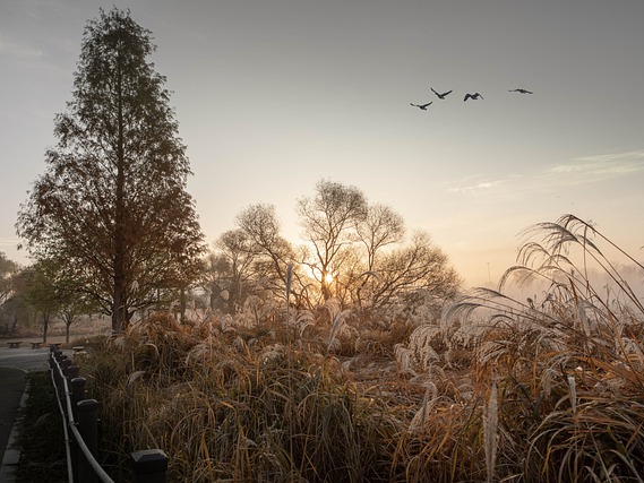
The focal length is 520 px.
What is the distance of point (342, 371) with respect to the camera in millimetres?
4518

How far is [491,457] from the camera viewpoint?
1.60 m

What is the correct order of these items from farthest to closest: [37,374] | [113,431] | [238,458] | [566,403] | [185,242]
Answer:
1. [185,242]
2. [37,374]
3. [113,431]
4. [238,458]
5. [566,403]

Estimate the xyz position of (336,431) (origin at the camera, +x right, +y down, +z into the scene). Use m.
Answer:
(0.10, 1.36, 3.68)

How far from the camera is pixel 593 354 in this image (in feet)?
11.2

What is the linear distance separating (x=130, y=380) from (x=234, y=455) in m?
2.33

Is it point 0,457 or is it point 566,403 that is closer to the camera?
point 566,403

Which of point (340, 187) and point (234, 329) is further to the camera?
point (340, 187)

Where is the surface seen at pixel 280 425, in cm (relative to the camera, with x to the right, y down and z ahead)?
(-33, 145, 405)

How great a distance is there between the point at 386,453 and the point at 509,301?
1.31 metres

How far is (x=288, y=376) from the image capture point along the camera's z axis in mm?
4373

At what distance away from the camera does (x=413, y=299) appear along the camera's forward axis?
11.5 meters

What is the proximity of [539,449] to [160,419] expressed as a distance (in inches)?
135

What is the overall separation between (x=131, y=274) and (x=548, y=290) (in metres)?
17.4

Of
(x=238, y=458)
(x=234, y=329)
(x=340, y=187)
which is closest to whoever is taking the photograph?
(x=238, y=458)

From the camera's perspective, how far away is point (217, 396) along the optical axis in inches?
194

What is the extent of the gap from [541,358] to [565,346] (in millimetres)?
166

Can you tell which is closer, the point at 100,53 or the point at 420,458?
the point at 420,458

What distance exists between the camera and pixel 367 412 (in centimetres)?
389

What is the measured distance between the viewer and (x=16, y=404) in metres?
10.7

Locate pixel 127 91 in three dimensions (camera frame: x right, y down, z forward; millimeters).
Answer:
(-7698, -5949, 20465)

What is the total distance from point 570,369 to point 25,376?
1618 centimetres

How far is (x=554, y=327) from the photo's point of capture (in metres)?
3.58
